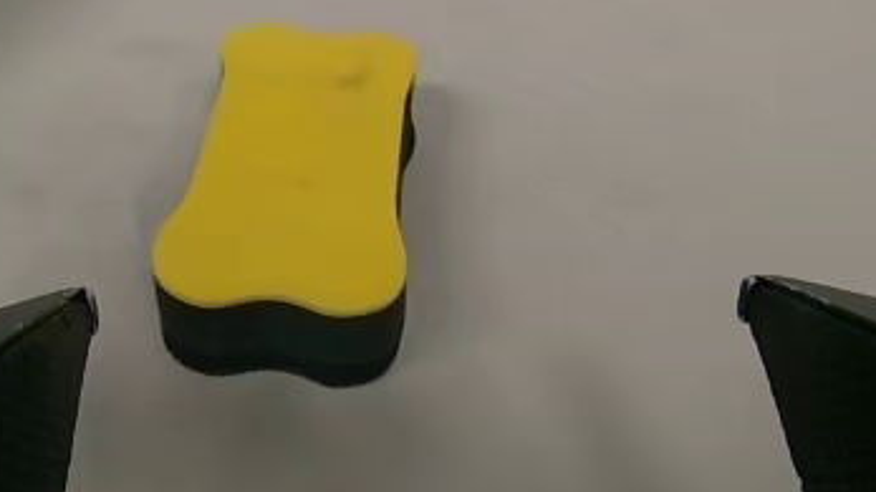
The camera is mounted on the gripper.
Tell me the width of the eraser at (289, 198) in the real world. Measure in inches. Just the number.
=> 1.2
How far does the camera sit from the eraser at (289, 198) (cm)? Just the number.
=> 14.8
